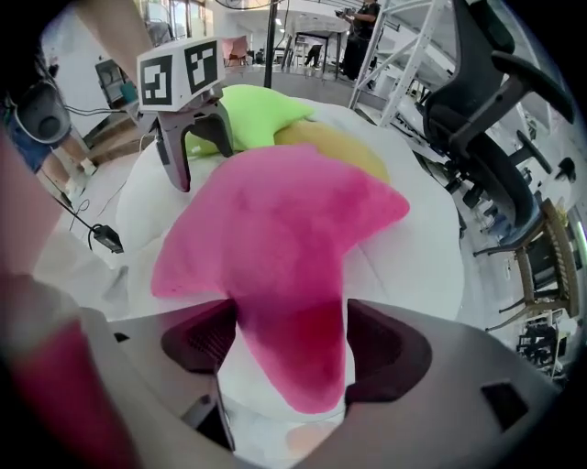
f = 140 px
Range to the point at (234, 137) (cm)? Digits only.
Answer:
24.5
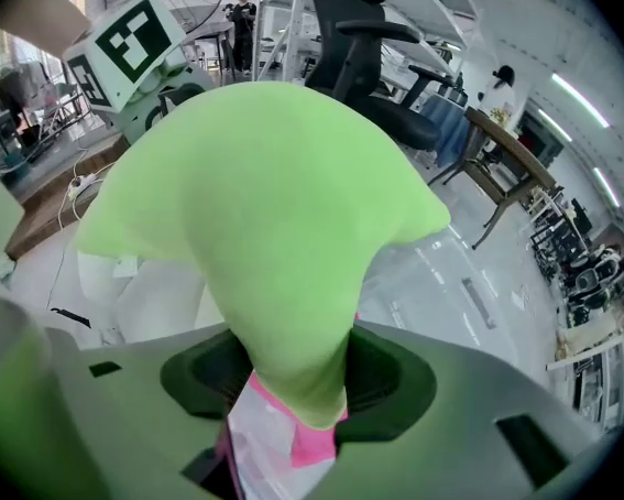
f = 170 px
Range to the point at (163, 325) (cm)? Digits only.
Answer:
25.2
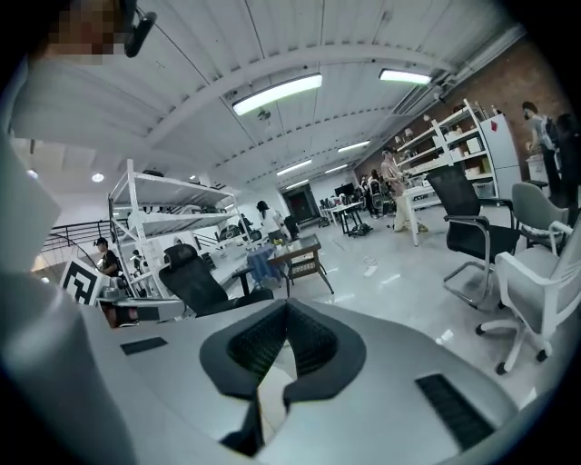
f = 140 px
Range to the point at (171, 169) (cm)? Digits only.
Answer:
231.3
